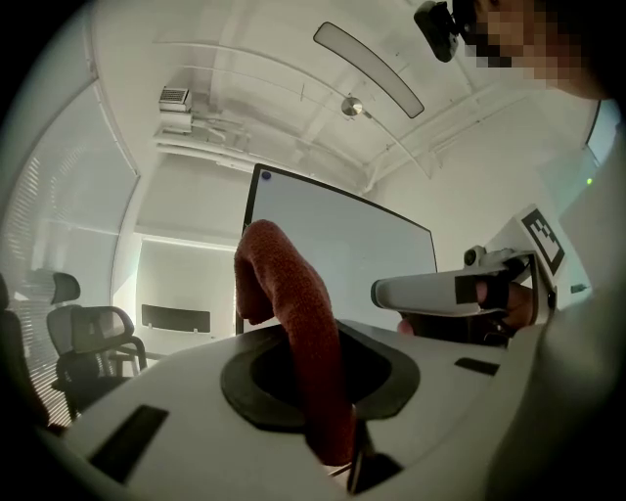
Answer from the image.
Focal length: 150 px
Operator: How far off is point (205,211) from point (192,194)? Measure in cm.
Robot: That's roughly 31 centimetres.
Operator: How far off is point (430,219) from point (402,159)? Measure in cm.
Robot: That's roughly 112 centimetres.
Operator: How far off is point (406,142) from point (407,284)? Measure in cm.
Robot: That's roughly 283 centimetres.
